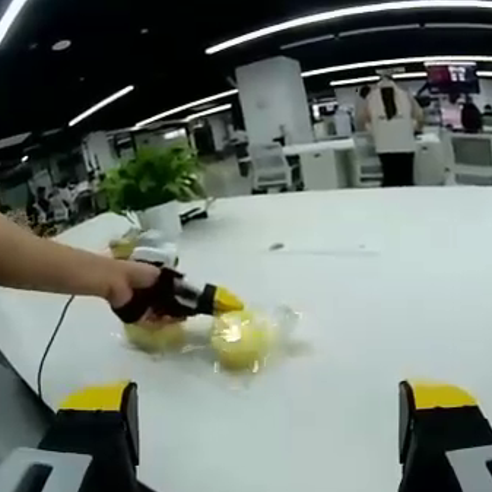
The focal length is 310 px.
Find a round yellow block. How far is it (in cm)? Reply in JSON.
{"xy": [243, 336], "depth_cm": 39.0}
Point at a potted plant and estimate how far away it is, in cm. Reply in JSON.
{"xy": [145, 189], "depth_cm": 85.9}
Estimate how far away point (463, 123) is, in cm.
196.5
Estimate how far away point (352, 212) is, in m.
0.905
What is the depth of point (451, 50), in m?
4.456
